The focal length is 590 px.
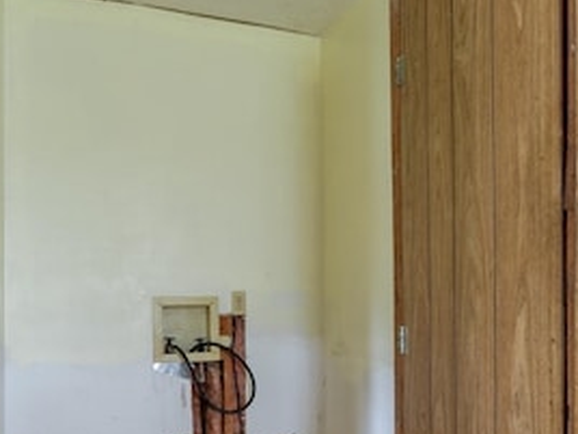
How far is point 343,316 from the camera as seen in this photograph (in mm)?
2853

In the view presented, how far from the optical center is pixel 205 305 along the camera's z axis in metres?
2.92

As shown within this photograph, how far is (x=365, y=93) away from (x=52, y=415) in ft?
6.73

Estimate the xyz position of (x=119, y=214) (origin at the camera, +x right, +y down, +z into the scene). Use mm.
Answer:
(-802, 9, 2858)

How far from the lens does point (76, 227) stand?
2.79 meters

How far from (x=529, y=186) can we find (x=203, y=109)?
2.04 meters

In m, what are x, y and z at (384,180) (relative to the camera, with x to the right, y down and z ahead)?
(0.42, -0.14, 2.55)

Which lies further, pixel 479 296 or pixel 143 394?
pixel 143 394

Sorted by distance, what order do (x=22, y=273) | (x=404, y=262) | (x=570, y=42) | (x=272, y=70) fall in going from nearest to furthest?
1. (x=570, y=42)
2. (x=404, y=262)
3. (x=22, y=273)
4. (x=272, y=70)

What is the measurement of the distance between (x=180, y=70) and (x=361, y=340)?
1.59 metres

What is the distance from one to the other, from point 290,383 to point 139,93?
1.61m

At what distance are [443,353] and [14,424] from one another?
6.60 feet

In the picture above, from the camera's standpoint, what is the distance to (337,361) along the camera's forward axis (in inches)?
114

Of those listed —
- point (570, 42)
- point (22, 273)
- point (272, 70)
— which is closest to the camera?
point (570, 42)

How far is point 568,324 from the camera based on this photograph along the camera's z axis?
1.17 metres

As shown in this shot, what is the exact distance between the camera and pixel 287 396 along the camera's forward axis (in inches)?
117

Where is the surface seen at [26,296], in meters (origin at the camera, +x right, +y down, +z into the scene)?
(-1.18, 0.38, 2.67)

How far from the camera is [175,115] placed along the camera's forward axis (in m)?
3.01

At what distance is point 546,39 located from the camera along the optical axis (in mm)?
1297

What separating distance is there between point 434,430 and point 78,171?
203 cm

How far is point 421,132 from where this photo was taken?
68.6 inches

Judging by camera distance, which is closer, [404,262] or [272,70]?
[404,262]

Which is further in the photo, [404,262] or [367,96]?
[367,96]
